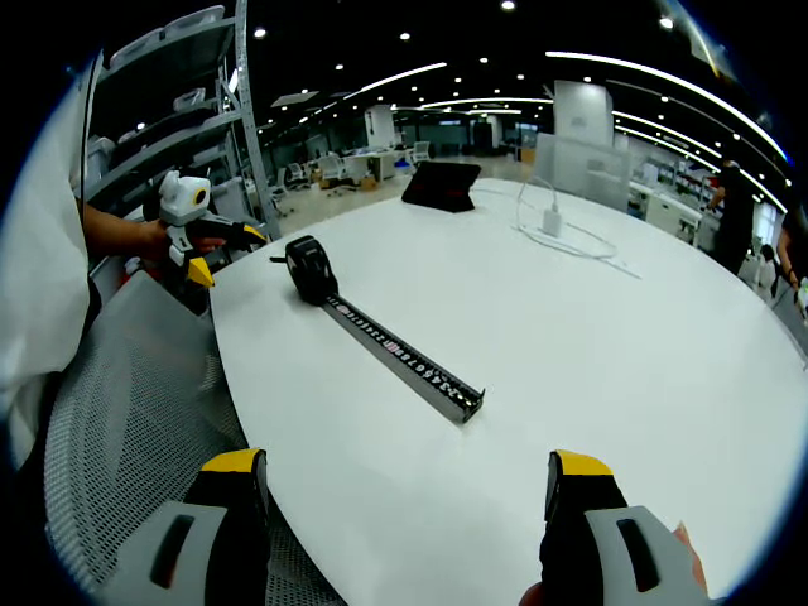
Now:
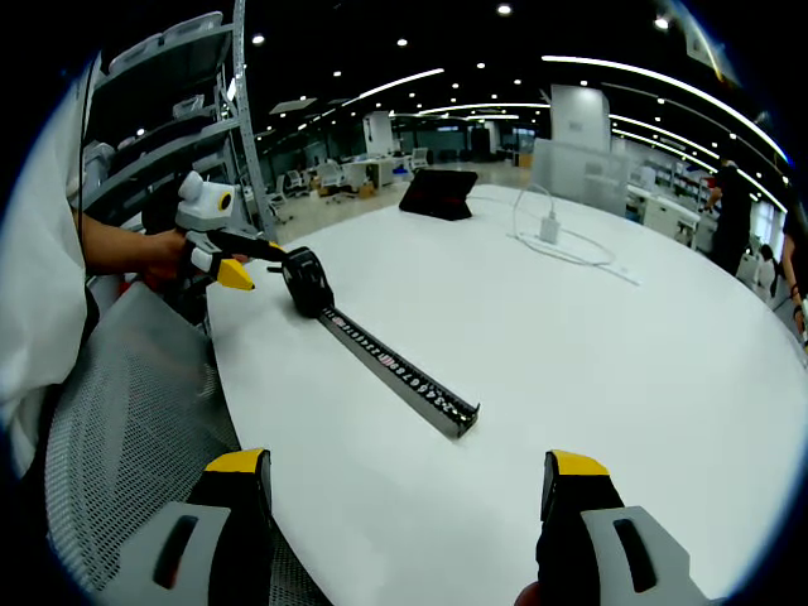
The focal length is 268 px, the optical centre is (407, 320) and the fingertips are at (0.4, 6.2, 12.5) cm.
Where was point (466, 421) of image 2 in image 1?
[471, 406]
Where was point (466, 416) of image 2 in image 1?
[471, 401]
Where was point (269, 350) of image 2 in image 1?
[273, 338]
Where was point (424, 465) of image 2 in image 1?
[429, 451]
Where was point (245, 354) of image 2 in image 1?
[249, 342]
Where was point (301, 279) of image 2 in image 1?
[305, 268]
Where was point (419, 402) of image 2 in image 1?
[425, 387]
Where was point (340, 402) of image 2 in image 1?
[344, 388]
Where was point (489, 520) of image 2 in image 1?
[492, 512]
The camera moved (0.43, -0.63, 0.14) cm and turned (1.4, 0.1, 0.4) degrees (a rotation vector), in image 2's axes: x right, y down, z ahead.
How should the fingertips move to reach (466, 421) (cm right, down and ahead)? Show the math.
Match in image 1: (471, 406)
Lens distortion: small
With the camera's turn undone = (471, 406) rotated by (-1.4, -0.1, -0.4) degrees = (472, 413)
Parallax in y = 413 - 421 = -8 px, too small to triangulate
Depth by eye ~ 19.1 cm
Right of the camera ~ 4.5 cm
Down from the camera ~ 7.7 cm
From the fingertips = (right, down, depth) - fingertips = (4.5, 7.7, 19.1) - (0.4, 6.2, 12.5) = (4.1, 1.5, 6.6) cm
Between the fingers? no
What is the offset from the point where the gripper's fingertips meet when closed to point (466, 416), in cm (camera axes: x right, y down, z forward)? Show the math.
Match in image 1: (471, 401)
Lens distortion: small
With the camera's turn undone = (471, 401) rotated by (-1.4, -0.1, -0.4) degrees = (472, 408)
Parallax in y = 408 - 416 = -8 px, too small to triangulate
Depth by eye ~ 19.3 cm
Right of the camera ~ 4.5 cm
Down from the camera ~ 7.4 cm
From the fingertips = (right, down, depth) - fingertips = (4.5, 7.4, 19.3) - (0.4, 6.2, 12.5) = (4.1, 1.2, 6.8) cm
Between the fingers? no
